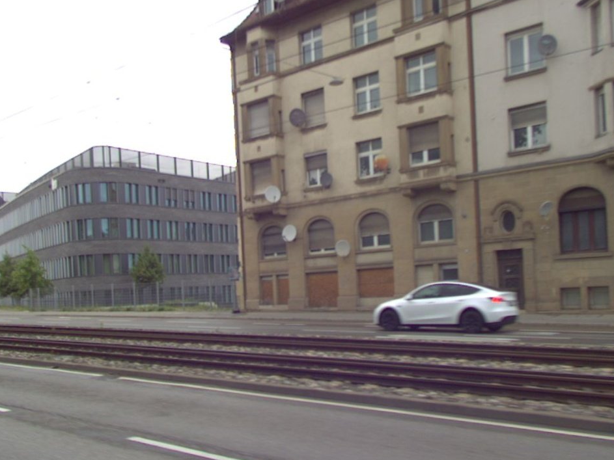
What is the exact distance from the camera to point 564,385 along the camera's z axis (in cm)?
925

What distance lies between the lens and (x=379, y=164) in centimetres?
3219

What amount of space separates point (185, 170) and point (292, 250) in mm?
47045

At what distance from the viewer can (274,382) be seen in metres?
10.1

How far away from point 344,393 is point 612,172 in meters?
21.1

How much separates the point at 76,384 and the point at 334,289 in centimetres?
2372

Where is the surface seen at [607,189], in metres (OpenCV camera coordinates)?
(11.63, -1.48, 26.28)

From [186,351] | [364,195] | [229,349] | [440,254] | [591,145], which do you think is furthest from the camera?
[364,195]

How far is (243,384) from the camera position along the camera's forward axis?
9943 millimetres

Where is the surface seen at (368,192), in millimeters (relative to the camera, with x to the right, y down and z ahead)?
(3006, -1746, 32852)

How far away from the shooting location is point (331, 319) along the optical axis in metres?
31.0

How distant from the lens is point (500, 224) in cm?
2882

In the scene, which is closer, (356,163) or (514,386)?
(514,386)

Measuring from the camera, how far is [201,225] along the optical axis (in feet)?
250

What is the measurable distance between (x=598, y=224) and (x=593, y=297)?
282 centimetres

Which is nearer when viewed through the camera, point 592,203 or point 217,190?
point 592,203

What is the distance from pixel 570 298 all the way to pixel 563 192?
424 cm

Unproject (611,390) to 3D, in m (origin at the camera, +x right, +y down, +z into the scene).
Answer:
(4.07, 2.11, 8.82)

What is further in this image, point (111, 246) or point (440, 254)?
point (111, 246)

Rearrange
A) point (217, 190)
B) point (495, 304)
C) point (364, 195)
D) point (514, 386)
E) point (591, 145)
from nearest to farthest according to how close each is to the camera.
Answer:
point (514, 386)
point (495, 304)
point (591, 145)
point (364, 195)
point (217, 190)

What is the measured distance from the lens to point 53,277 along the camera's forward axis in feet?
231

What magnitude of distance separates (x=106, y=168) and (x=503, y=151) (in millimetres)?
49968

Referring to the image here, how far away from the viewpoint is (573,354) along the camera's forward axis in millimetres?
13017
